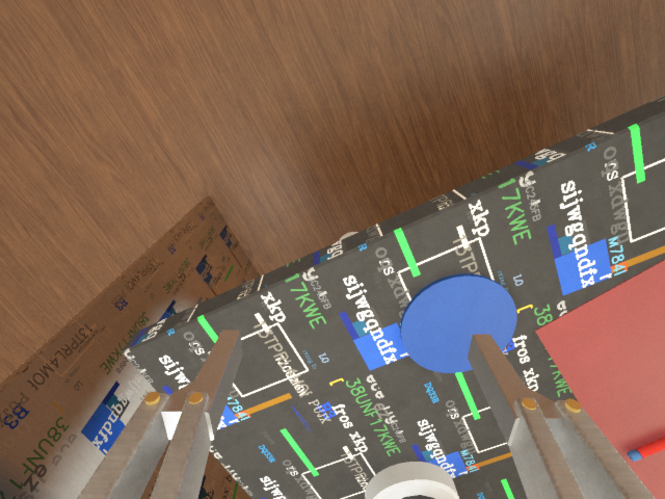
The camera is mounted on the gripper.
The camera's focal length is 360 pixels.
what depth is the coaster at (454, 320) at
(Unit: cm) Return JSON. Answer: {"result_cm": 28.0}
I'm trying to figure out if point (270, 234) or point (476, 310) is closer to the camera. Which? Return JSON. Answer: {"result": "point (476, 310)"}
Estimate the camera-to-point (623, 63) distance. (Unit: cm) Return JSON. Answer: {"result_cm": 79.0}
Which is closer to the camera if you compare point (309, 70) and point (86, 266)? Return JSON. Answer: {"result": "point (309, 70)"}
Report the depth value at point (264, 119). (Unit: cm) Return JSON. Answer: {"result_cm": 80.9}
